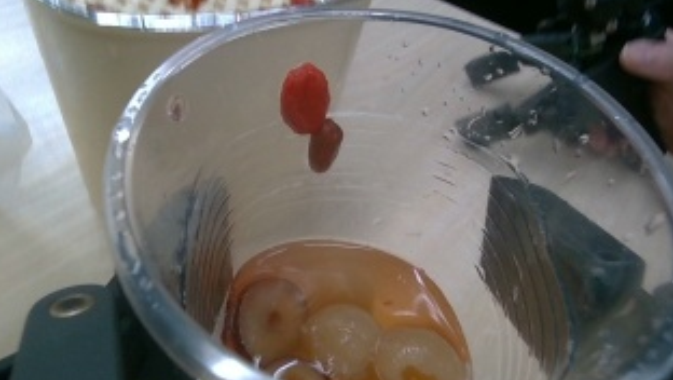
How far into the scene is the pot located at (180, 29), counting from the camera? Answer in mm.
142 millimetres
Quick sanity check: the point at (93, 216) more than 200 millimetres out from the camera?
yes
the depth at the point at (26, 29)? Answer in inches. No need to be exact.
14 inches
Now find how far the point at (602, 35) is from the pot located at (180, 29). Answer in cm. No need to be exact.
26 centimetres
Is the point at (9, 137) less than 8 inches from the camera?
no
